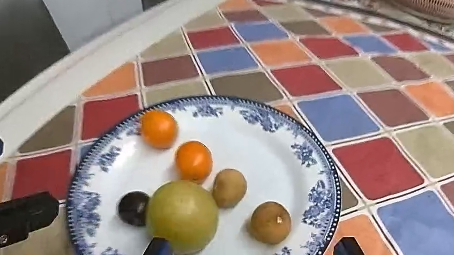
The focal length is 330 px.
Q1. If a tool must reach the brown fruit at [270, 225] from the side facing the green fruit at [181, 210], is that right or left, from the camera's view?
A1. left

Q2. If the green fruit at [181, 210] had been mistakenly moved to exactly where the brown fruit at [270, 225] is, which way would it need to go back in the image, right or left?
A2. left

